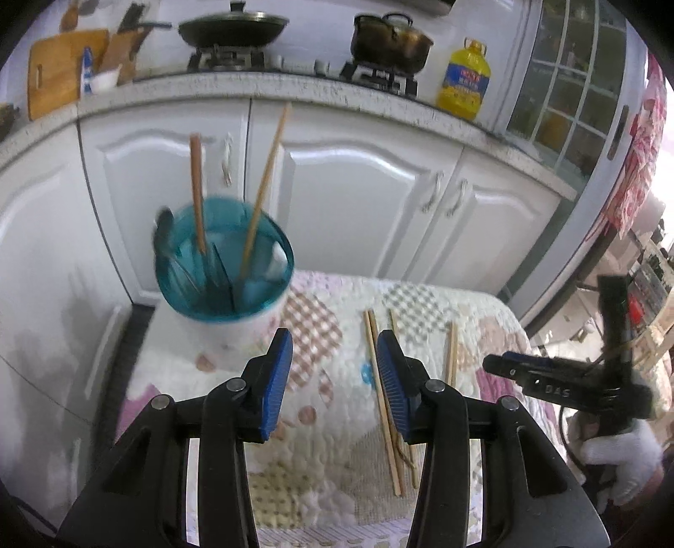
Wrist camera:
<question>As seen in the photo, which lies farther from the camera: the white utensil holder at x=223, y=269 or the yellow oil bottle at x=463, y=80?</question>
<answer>yellow oil bottle</answer>
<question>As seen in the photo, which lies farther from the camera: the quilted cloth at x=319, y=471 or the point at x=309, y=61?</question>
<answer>point at x=309, y=61</answer>
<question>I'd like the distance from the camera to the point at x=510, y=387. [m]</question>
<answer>0.295</answer>
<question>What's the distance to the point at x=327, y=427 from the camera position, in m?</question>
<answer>0.231</answer>
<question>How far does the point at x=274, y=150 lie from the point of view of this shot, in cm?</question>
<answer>21.3</answer>
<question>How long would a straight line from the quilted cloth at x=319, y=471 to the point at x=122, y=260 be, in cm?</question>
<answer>79.0</answer>
